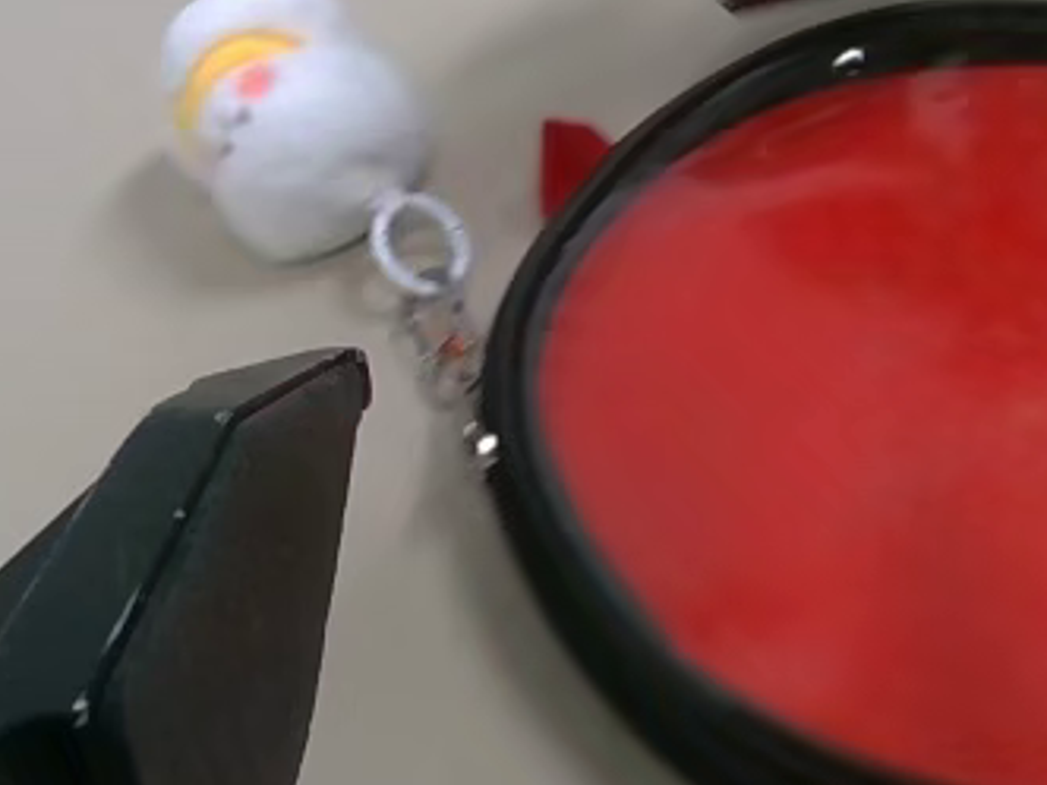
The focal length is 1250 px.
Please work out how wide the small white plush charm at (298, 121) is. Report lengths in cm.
4.4 centimeters.
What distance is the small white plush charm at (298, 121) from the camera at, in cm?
24.3 centimeters.
